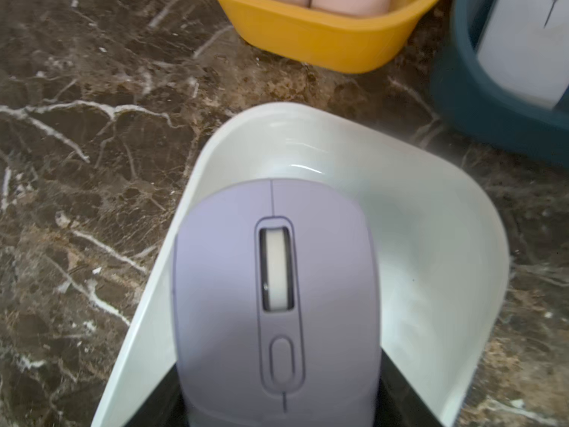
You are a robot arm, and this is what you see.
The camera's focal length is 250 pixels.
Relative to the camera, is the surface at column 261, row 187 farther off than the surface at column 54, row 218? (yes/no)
no
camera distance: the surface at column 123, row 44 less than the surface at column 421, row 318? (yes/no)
no
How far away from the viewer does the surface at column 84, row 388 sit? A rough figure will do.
around 22 cm
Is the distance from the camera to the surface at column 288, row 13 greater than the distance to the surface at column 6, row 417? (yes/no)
no
